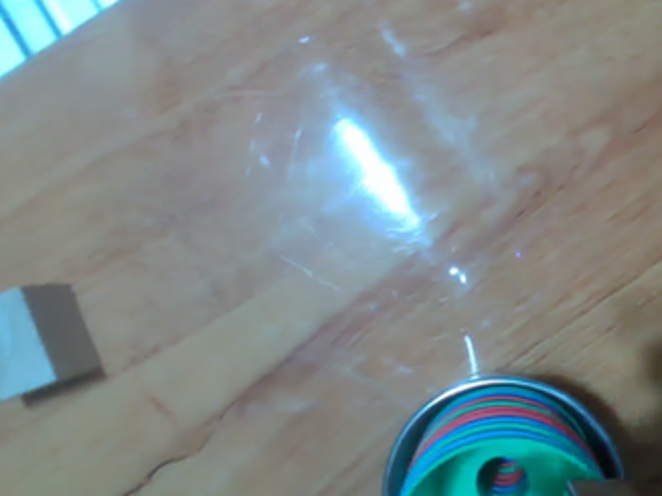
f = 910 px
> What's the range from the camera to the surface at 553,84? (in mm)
464
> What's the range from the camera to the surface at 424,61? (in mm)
476
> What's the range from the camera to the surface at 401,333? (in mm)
478
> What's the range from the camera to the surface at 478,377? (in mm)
462
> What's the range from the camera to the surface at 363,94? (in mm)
481
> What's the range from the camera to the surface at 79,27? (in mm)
506
